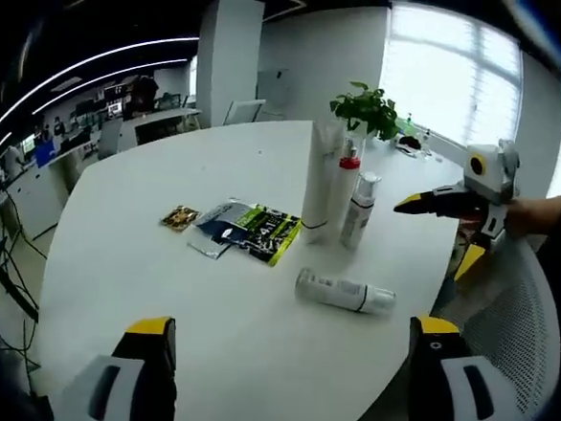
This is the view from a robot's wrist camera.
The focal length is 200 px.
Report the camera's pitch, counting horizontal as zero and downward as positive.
About 34°
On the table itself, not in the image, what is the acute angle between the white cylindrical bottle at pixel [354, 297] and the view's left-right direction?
About 20°
